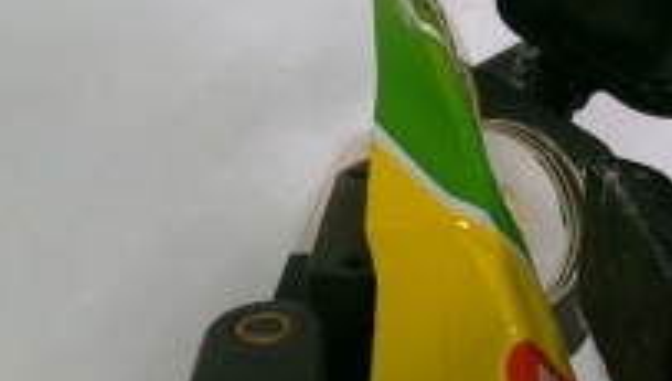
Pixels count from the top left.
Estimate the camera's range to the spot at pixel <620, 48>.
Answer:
19.0 cm.
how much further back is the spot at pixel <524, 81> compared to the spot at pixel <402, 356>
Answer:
13.6 cm.
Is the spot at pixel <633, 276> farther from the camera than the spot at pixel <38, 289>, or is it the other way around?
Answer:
The spot at pixel <38, 289>.
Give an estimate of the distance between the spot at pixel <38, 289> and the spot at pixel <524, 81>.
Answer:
16.6 cm.
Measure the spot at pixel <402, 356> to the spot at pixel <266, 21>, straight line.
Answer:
21.8 cm.
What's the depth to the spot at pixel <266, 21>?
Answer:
27.7 cm.
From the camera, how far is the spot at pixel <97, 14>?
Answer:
25.9 cm.
